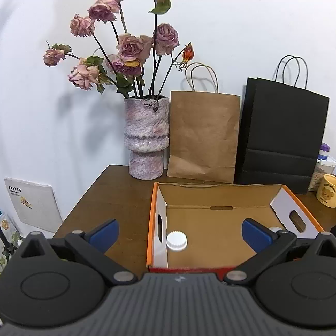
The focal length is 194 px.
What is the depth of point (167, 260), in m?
0.32
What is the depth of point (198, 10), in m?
0.43
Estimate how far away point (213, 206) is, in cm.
47.3
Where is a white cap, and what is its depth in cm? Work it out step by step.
Pixel: (176, 241)
Opposite edges: (166, 241), (187, 241)
Apparent size = 187 - 166 = 21 px
Real size ≈ 3.9 cm
Distance from the camera = focal length * real size / apparent size = 194 * 3.9 / 21 = 36.0 cm
